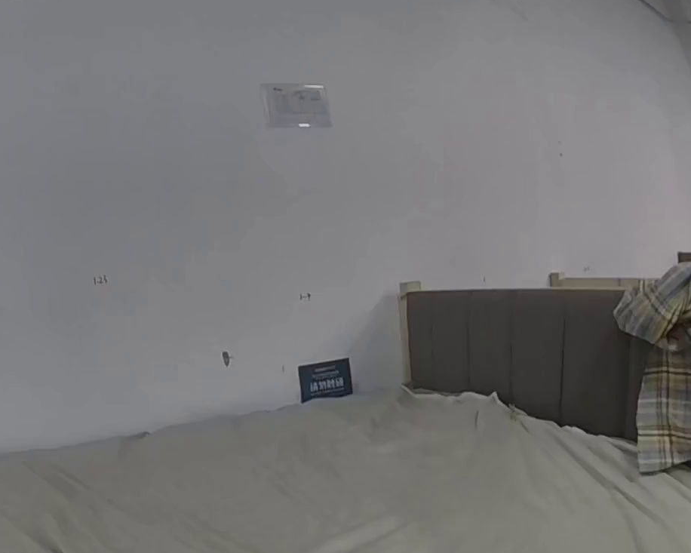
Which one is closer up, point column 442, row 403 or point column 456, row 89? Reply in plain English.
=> Point column 442, row 403, I think.
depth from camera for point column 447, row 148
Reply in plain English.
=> 1618 mm from the camera.
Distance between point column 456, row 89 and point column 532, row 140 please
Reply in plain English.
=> They're about 444 mm apart.
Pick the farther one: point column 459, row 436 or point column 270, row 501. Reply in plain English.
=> That would be point column 459, row 436.
